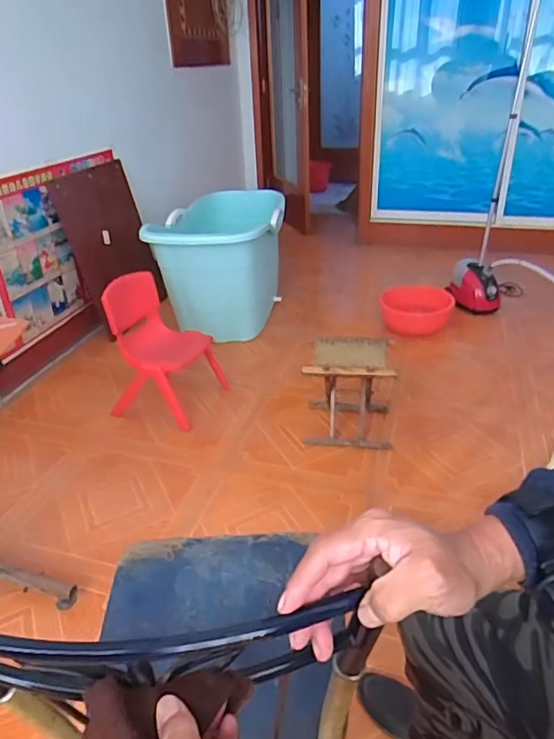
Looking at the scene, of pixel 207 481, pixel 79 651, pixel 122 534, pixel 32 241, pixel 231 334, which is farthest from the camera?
pixel 231 334

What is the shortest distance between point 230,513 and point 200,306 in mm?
1254

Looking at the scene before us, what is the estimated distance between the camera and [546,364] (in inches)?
80.49

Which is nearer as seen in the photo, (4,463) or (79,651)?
(79,651)

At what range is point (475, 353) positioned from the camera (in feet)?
7.470

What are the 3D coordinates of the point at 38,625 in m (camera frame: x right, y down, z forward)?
(-0.558, 0.599, 1.217)

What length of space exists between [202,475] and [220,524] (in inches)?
8.64

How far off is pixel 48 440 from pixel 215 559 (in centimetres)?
120.8

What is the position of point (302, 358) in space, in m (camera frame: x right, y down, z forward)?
(0.114, -0.051, 2.322)

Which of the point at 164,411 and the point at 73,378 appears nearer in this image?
the point at 164,411

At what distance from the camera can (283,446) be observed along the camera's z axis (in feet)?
5.782

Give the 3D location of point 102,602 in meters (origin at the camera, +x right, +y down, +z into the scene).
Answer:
(-0.432, 0.575, 1.287)

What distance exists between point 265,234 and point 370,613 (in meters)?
1.950

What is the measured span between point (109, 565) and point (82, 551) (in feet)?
0.291

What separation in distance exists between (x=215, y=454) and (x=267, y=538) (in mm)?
865

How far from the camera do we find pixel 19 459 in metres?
1.745

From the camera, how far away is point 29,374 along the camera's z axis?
215.0 centimetres

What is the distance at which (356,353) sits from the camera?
1656 mm

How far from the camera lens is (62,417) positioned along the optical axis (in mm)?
1944

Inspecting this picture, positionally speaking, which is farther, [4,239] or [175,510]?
[4,239]

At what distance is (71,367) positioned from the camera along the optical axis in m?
2.244

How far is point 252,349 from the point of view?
7.582ft

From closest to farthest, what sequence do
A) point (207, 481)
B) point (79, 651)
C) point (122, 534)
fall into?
point (79, 651) < point (122, 534) < point (207, 481)
